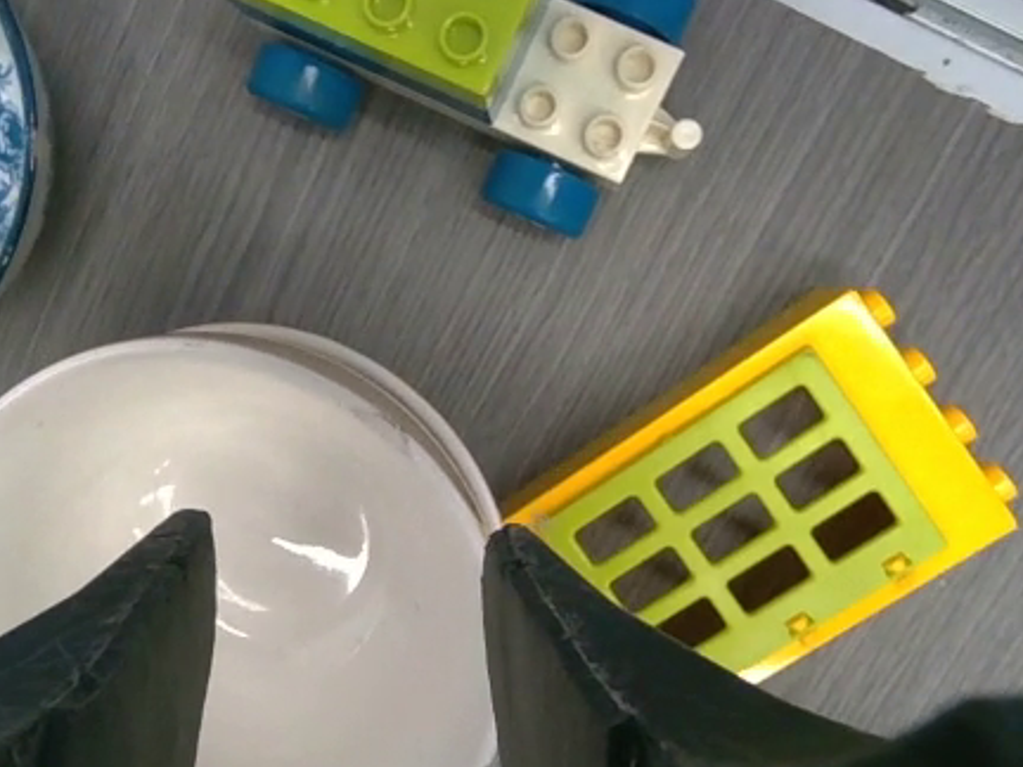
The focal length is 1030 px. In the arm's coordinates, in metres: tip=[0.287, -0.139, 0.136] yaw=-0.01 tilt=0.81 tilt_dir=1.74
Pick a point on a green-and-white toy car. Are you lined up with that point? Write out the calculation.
Green-and-white toy car: at (441, 10)
Spot straight below the gripper: (411, 480)
Offset right in the image ≈ 0.007 m
Offset up in the image ≈ 0.092 m
Image right, in the arm's axes = (cos(yaw), sin(yaw)) = (cos(-0.01), sin(-0.01)) = (1.000, -0.010)
Image up, in the arm's axes = (-sin(yaw), cos(yaw)) = (0.010, 1.000)
Move = offset right * image right + offset up * image up = 0.007 * (1.000, -0.010) + 0.092 * (0.010, 1.000) = (0.008, 0.092) m
New position = tip + move = (0.287, -0.139) + (0.008, 0.092) = (0.295, -0.047) m
Length of the move = sqrt(0.008^2 + 0.092^2) = 0.092 m
Lined up (within 0.02 m)? 0.092 >= 0.02, so no
